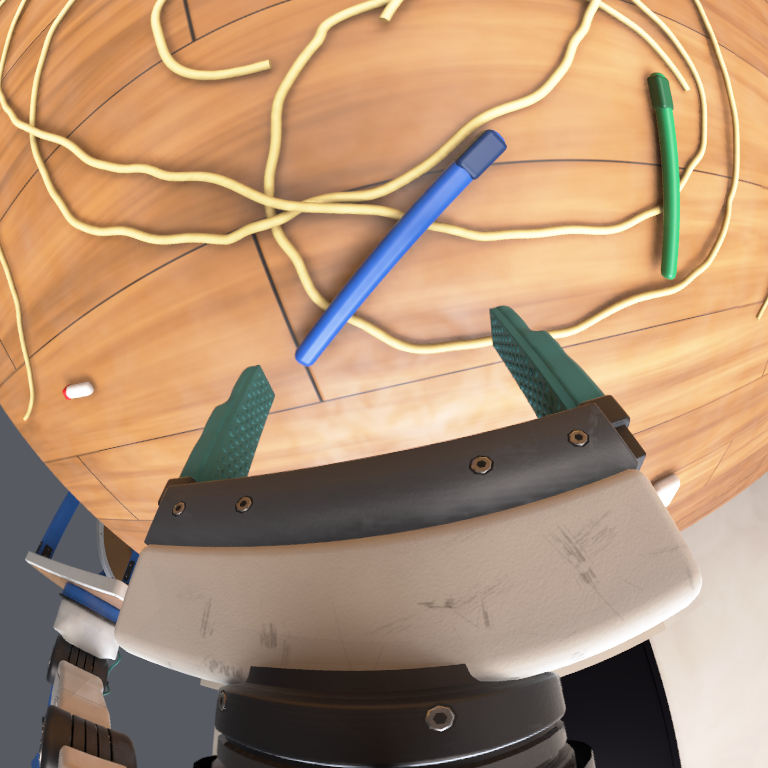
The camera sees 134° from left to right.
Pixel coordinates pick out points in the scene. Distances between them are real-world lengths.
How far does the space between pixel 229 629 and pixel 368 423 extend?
0.188 m

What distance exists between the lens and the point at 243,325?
18.1cm

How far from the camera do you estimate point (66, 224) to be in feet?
0.411

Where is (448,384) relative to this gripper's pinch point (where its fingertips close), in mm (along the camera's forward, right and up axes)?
(59, 46, -15)

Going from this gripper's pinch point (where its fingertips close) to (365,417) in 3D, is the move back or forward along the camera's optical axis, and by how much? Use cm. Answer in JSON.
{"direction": "forward", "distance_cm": 7.2}

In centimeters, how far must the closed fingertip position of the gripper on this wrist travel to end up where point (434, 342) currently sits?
5.4

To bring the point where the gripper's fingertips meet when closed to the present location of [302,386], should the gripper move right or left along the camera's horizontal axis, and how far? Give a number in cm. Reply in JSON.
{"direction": "left", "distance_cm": 4.8}

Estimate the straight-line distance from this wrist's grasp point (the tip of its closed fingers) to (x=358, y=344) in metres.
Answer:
0.042

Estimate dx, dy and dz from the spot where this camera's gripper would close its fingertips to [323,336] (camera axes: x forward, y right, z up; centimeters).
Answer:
(1.7, -2.8, 1.1)

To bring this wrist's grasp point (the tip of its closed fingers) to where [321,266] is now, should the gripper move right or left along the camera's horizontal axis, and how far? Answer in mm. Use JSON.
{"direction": "left", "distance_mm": 29}

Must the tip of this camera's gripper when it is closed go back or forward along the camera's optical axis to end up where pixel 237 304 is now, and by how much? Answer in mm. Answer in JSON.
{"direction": "forward", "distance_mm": 21}

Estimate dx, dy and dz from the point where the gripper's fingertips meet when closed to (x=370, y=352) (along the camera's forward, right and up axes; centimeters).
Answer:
(4.3, -0.4, 0.5)

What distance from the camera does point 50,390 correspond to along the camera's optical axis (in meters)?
0.198

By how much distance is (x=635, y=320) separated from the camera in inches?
7.29

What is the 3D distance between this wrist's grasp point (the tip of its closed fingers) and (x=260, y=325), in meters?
0.077

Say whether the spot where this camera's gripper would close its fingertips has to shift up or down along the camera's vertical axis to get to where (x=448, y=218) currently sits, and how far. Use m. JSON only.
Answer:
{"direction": "up", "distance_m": 0.071}

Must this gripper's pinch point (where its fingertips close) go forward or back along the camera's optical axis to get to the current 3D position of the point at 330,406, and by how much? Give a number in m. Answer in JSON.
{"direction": "forward", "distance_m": 0.065}

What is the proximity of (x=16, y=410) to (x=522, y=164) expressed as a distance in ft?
1.753

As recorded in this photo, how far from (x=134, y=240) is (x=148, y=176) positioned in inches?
1.57

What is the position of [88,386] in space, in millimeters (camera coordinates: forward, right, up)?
(190, -240, -2)
